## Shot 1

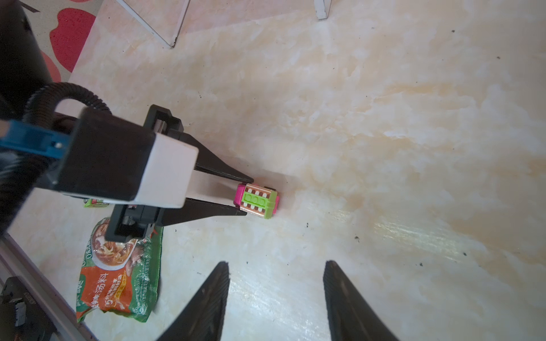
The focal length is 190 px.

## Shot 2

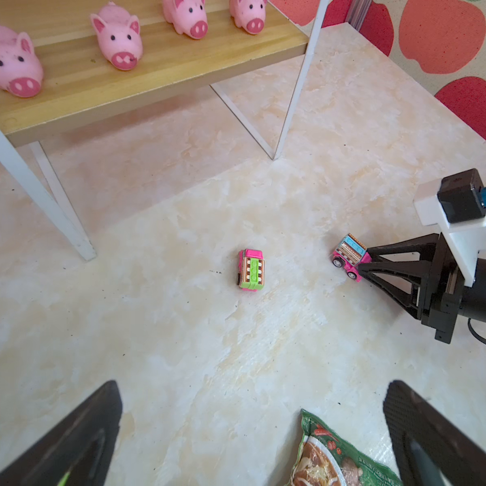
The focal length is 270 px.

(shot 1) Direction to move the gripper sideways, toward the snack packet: left.
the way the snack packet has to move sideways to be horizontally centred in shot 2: left.
